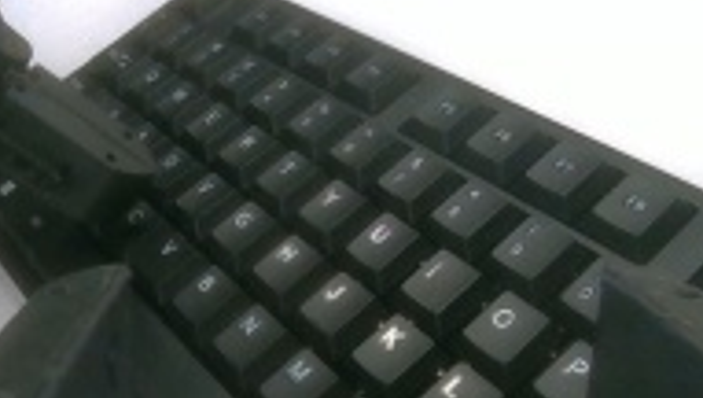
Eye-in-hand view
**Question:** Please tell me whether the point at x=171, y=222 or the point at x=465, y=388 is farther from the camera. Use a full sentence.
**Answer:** As for the point at x=171, y=222 and the point at x=465, y=388, the farther away is the point at x=171, y=222.

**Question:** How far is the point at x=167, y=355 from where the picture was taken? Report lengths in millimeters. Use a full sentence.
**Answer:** From the lens, the point at x=167, y=355 is about 185 mm away.

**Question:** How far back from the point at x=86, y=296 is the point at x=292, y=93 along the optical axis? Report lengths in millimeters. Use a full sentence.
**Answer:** Seen from the camera, the point at x=292, y=93 lies further off than the point at x=86, y=296 by about 150 mm.

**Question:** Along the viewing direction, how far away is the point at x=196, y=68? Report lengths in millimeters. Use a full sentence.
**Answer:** The distance from the camera to the point at x=196, y=68 comes out to 260 mm.

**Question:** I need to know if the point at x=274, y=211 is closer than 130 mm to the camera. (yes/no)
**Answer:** no

